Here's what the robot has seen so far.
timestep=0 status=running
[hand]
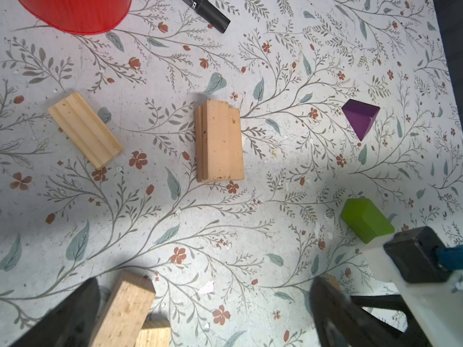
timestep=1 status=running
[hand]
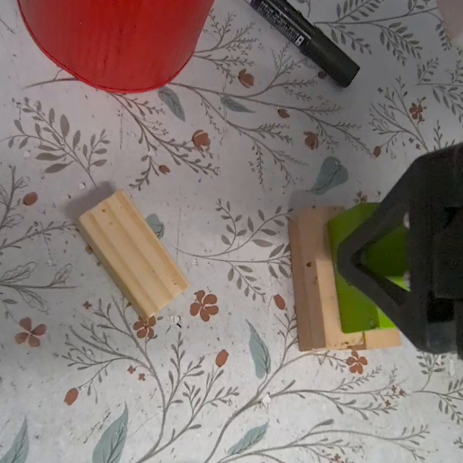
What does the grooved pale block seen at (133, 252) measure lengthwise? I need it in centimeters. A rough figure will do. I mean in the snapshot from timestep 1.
6
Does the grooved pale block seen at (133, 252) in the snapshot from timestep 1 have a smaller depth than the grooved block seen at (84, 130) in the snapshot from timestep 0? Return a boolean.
false
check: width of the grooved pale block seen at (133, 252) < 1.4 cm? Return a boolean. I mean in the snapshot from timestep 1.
false
